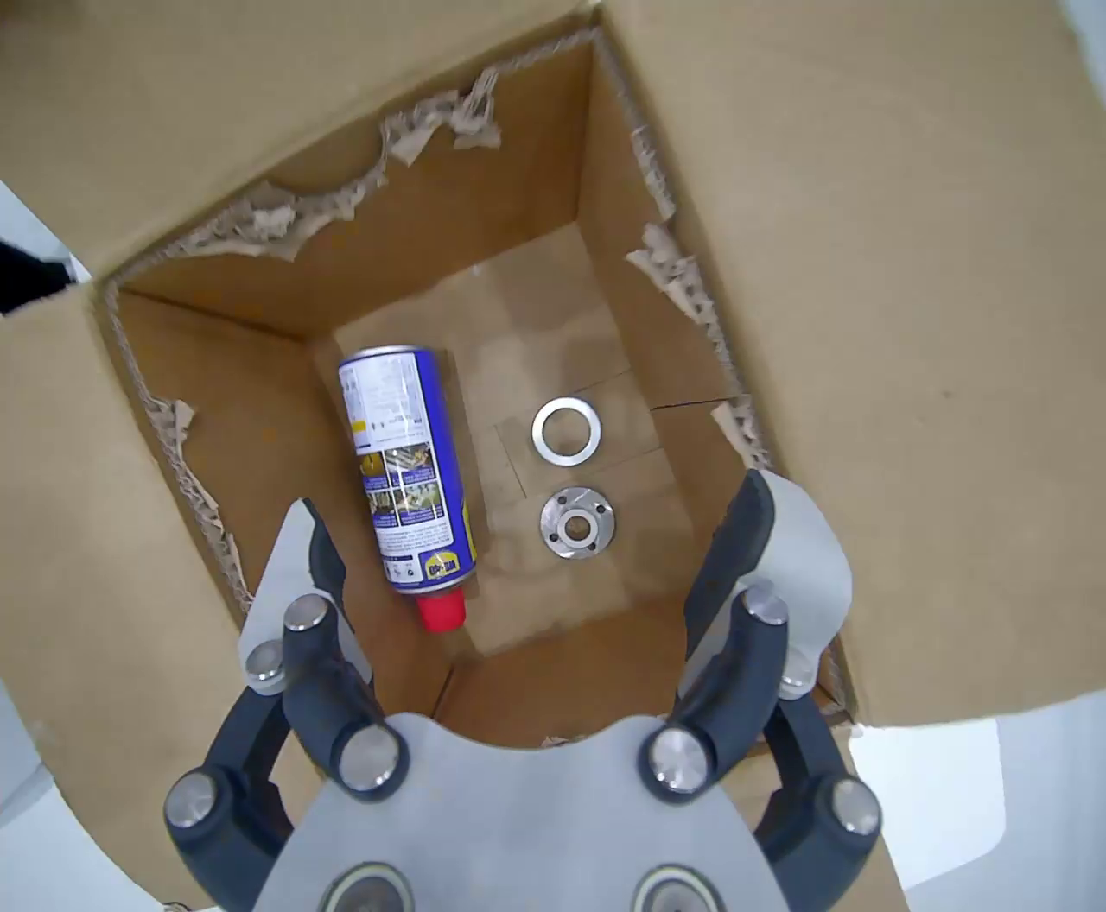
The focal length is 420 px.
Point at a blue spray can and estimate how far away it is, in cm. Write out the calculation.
Pixel: (404, 467)
Endpoints: (383, 347), (446, 631)
Span in pixels = √((446 − 383)² + (631 − 347)²) = 291 px
True span ≈ 19.4 cm
Distance = focal length × true span ÷ span in pixels = 420 × 19.4 ÷ 291 = 28.0 cm
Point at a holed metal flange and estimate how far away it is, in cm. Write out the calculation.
Pixel: (578, 522)
Endpoints: (539, 522), (615, 522)
Span in pixels = 615 − 539 = 76 px
True span ≈ 5.7 cm
Distance = focal length × true span ÷ span in pixels = 420 × 5.7 ÷ 76 = 31.5 cm
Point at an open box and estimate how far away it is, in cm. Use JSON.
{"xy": [862, 301], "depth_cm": 13.4}
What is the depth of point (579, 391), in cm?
31.5
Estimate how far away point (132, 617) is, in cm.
17.2
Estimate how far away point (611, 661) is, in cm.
27.1
